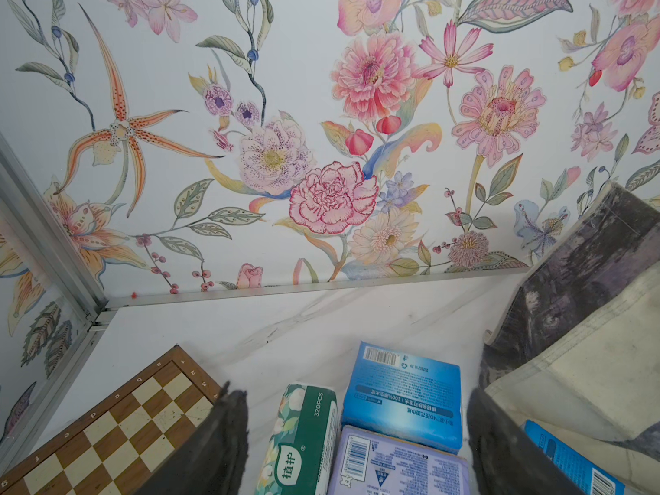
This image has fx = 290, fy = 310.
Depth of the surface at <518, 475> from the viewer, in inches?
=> Approximately 2.5 in
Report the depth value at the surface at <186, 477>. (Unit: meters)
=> Approximately 0.067 m
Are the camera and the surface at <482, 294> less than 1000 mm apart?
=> Yes
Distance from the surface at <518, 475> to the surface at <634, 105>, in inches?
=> Approximately 26.1 in
